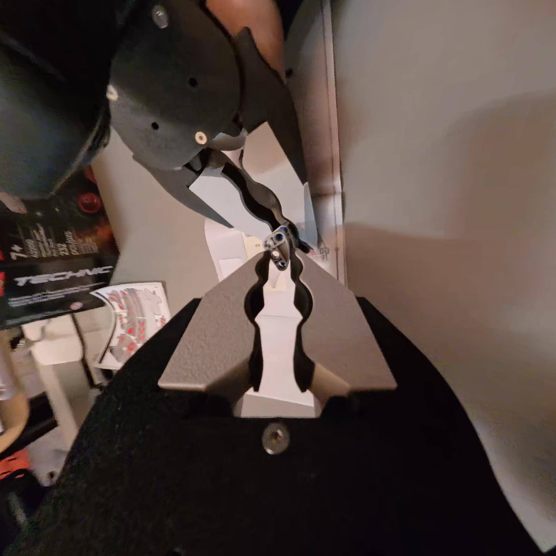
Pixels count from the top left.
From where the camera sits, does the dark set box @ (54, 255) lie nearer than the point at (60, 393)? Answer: yes
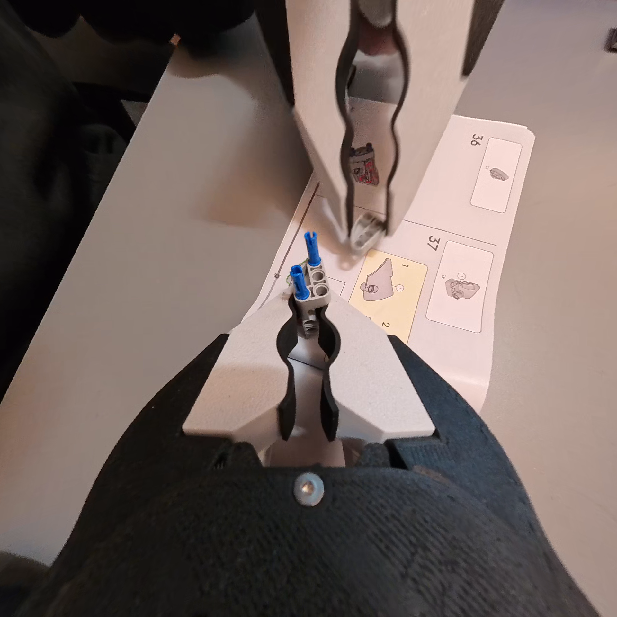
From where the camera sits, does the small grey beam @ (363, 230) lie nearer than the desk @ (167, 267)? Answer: yes
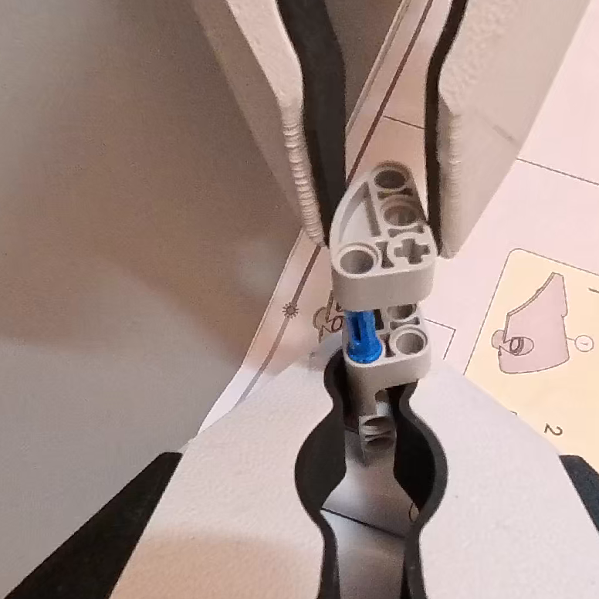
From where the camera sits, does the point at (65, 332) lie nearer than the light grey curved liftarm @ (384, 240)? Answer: no
